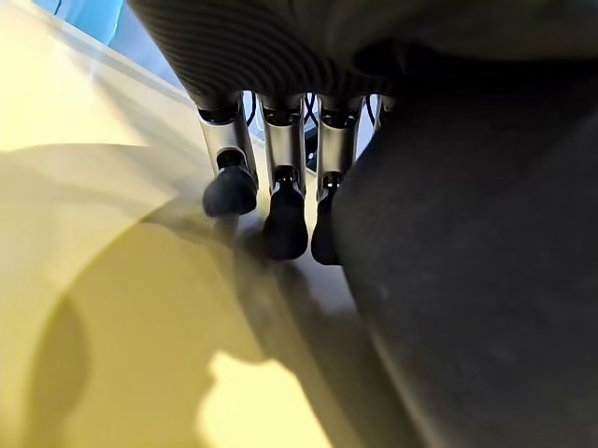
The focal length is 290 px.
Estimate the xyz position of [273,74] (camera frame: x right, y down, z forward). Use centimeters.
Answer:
(-0.8, -4.2, 7.4)

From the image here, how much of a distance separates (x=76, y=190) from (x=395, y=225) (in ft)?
0.31

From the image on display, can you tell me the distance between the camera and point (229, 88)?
8.3 centimetres

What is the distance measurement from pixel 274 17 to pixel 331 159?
6.3cm

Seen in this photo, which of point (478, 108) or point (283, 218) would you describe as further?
point (283, 218)

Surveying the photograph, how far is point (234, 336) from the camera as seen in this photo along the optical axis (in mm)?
78

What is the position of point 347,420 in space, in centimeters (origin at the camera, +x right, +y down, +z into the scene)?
(1.1, 4.8, 7.8)

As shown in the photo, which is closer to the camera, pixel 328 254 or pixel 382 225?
pixel 382 225

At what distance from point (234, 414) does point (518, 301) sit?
59 mm

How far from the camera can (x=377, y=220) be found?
0.07 metres

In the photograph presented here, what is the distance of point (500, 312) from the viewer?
0.05 meters

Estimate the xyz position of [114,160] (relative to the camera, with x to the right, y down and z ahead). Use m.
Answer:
(-0.076, -0.032, 0.117)

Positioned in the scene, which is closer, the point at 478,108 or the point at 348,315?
the point at 478,108

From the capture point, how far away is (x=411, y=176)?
0.07 metres

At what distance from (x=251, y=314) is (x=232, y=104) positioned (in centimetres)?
7.0

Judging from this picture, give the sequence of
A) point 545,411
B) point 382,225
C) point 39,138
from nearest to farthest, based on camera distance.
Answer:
point 545,411, point 382,225, point 39,138

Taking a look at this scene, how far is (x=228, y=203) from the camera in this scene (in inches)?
4.36

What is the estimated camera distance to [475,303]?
0.05m

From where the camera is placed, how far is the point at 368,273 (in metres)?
0.07

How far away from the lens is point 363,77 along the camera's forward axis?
6.6 cm

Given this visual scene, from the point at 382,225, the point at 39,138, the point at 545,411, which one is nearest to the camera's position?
the point at 545,411

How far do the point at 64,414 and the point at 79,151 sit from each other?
3.89 inches
